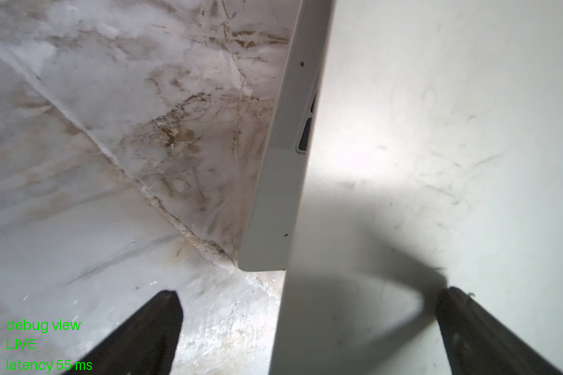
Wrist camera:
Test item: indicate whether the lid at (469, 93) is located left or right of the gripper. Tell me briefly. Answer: Pretty sure it's right.
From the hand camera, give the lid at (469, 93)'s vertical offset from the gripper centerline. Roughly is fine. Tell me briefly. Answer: Shift 7 cm up to line up.
